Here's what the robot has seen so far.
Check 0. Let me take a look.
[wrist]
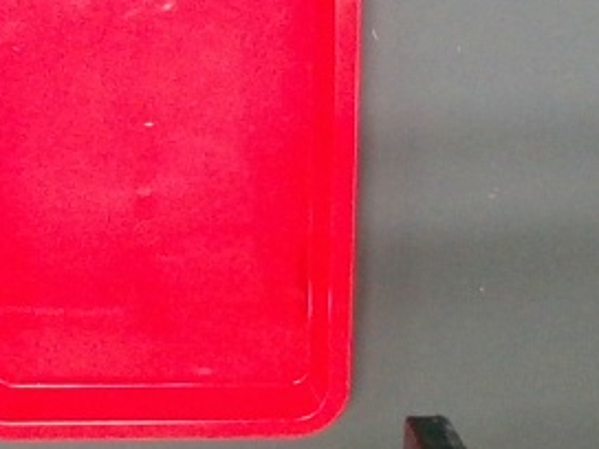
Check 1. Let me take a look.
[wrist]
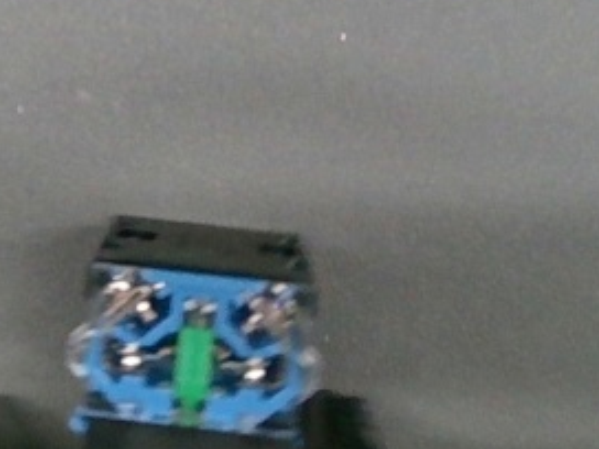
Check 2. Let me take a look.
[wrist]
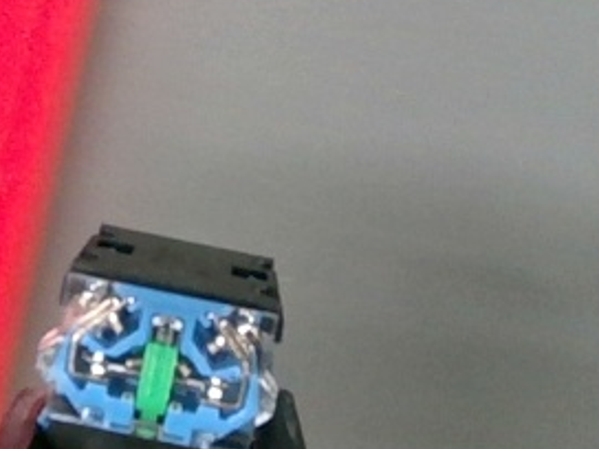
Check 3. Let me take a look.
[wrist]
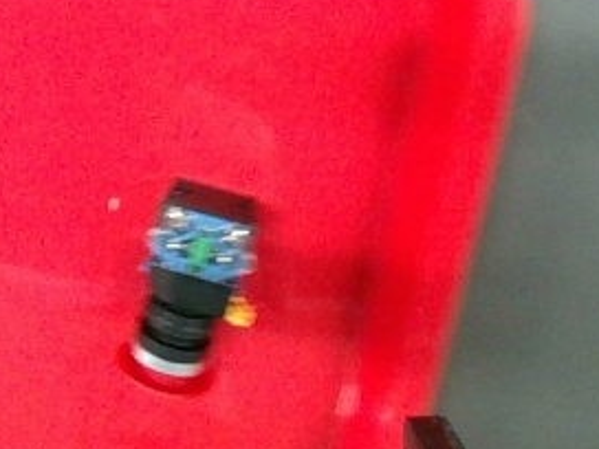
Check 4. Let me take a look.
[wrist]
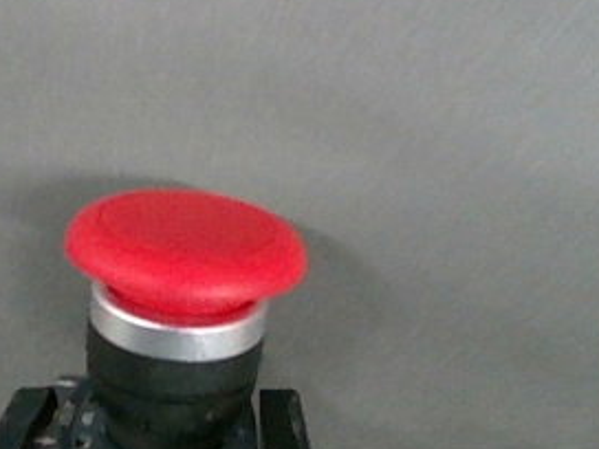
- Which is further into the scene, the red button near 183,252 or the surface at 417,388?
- The surface at 417,388
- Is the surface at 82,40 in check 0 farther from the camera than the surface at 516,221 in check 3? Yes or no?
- Yes
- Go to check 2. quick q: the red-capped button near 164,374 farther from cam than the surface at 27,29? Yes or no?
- No
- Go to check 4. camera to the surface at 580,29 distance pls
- 16.2 centimeters
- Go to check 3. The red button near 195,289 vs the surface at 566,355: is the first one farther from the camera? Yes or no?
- No
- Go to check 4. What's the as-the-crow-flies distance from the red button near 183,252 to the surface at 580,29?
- 8.5 centimeters
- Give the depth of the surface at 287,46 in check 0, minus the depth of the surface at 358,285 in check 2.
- 18.0 centimeters
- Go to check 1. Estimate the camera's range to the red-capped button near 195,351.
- 12.5 centimeters
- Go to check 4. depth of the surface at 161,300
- 13.7 centimeters
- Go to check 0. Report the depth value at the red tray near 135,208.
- 55.4 centimeters
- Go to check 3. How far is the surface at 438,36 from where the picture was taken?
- 29.4 centimeters
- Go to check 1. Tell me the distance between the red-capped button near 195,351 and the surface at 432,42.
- 6.5 centimeters
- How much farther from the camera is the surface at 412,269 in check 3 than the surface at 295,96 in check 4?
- 15.7 centimeters
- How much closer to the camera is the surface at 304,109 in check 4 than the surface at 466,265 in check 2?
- 18.3 centimeters
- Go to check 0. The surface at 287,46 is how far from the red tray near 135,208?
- 14.4 centimeters
